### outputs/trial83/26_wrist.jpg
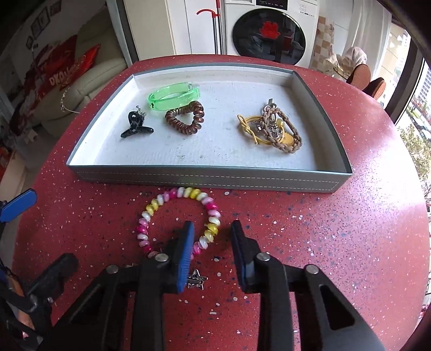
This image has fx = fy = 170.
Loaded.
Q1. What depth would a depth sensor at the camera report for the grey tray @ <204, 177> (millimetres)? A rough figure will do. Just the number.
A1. 129

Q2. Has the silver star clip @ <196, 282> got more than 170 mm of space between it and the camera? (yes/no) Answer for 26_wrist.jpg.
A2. No.

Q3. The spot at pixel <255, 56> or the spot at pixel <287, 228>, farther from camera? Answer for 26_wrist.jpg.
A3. spot at pixel <255, 56>

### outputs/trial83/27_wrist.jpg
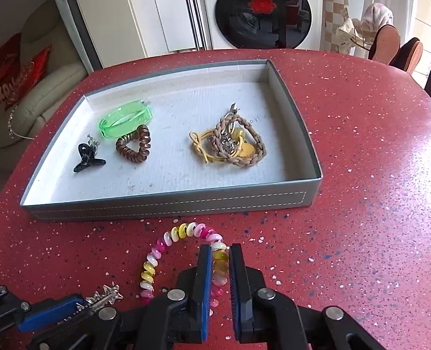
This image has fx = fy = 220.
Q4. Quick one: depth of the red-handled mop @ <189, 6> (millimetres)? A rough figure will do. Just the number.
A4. 786

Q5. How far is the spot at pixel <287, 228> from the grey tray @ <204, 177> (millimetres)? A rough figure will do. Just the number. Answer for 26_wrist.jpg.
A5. 82

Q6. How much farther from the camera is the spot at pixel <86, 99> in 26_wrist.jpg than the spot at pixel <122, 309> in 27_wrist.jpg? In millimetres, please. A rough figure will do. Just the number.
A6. 512

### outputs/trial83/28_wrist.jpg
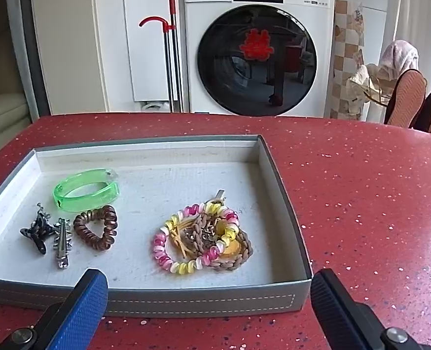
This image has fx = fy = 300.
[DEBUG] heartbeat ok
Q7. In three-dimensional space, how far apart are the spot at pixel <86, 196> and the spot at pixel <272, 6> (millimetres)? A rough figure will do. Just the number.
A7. 1107

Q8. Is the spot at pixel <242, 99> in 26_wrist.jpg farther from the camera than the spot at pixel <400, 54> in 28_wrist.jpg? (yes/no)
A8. No.

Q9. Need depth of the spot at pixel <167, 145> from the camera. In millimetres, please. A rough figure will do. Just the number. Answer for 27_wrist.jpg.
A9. 232

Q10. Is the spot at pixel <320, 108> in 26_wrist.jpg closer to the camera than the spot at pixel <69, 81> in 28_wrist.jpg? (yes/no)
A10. Yes.

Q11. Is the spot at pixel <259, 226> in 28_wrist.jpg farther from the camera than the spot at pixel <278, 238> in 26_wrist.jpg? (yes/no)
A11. Yes.

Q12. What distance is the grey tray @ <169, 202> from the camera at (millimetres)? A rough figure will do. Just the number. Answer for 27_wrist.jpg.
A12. 161

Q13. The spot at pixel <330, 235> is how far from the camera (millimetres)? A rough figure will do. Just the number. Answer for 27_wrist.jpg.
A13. 152

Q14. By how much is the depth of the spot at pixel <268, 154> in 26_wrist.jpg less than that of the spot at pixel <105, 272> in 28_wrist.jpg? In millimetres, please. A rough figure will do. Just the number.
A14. 64

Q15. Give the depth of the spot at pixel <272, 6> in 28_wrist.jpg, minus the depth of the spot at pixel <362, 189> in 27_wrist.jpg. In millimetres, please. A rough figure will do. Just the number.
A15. 887

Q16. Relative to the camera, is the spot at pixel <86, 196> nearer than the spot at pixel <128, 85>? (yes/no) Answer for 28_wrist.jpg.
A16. Yes.

